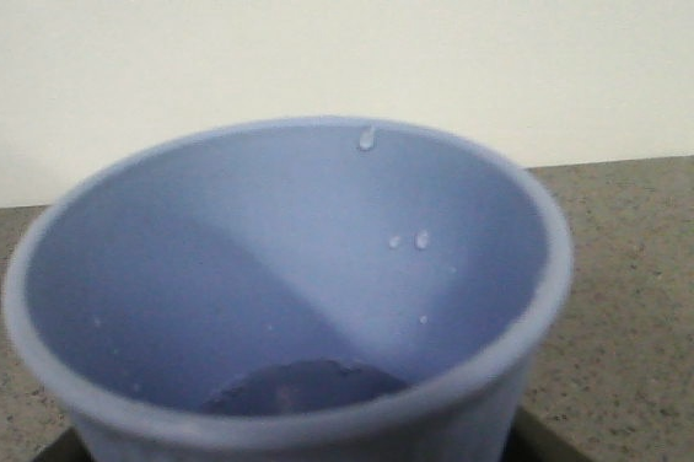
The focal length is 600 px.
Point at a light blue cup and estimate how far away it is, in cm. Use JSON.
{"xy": [231, 252], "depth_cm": 12.5}
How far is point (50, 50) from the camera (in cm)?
31.2
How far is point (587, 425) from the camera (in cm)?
20.3
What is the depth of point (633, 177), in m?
0.336
